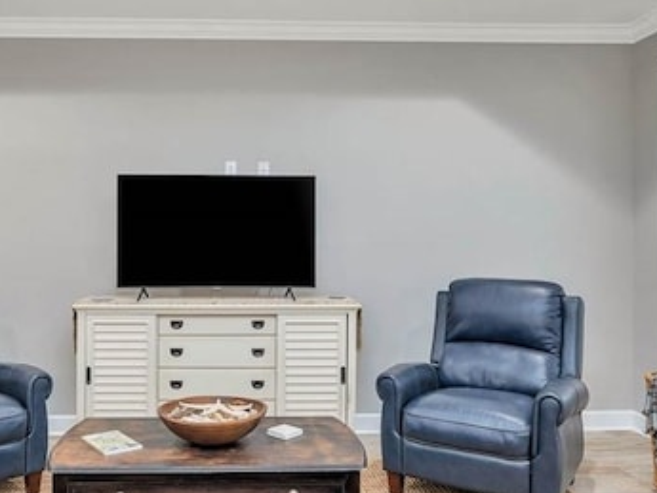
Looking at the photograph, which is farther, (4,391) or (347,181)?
(347,181)

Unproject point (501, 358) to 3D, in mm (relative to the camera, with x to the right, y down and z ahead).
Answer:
(897, 599, 3551)

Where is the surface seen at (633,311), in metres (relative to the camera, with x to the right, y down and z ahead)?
(2.05, 0.45, 4.74)

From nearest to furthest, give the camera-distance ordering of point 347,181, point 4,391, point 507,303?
point 4,391 < point 507,303 < point 347,181

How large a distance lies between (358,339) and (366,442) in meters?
0.70

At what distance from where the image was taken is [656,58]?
456 centimetres

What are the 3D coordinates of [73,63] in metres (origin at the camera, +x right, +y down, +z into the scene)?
(-1.69, -1.21, 4.11)

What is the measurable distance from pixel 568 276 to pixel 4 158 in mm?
3896

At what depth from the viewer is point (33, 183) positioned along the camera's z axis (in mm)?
4066

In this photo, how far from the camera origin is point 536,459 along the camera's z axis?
2.99 metres

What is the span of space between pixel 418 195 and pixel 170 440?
8.64ft

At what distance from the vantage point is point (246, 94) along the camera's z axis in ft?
14.2

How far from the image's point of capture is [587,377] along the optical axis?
4702mm

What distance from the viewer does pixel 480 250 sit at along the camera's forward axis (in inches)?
180

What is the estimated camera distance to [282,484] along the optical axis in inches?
90.3

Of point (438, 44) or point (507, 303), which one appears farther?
point (438, 44)

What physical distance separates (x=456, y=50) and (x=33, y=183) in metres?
2.98

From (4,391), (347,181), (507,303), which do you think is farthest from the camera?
(347,181)

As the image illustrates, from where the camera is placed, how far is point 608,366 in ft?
15.5

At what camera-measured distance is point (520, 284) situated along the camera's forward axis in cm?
365

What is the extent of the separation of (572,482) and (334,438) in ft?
5.10

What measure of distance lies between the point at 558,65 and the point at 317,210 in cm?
192
